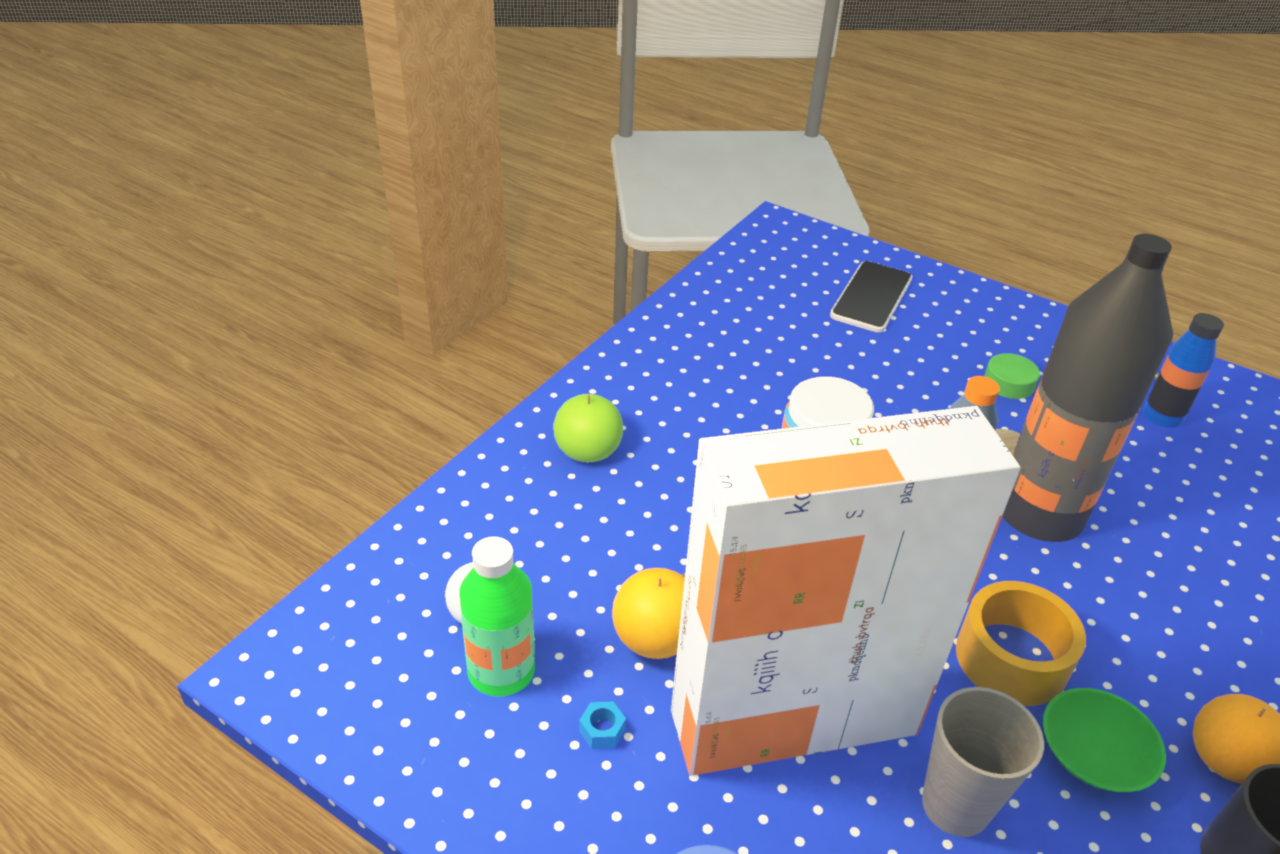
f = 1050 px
Do you know how wide the bottle seen at (1091, 394) is? Give it in mm.
Answer:
87 millimetres.
Along the viewing direction, how far away is the cup seen at (985, 745)? Give it in mm.
Answer:
797 millimetres.
